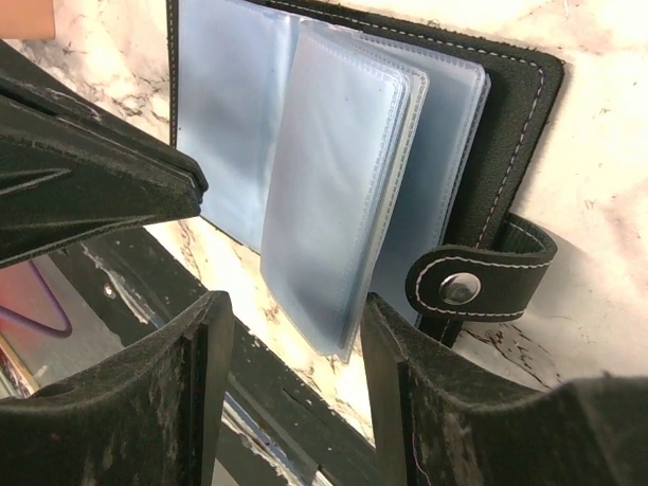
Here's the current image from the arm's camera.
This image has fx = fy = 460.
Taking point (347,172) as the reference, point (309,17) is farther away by 0.02 metres.
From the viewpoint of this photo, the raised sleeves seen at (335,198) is 0.13 metres away.
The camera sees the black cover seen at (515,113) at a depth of 0.12 metres.
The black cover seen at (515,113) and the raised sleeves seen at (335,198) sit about 0.05 metres from each other.
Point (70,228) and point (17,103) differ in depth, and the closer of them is point (17,103).
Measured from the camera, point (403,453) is 0.08 metres away.
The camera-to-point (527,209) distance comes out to 0.13 metres.
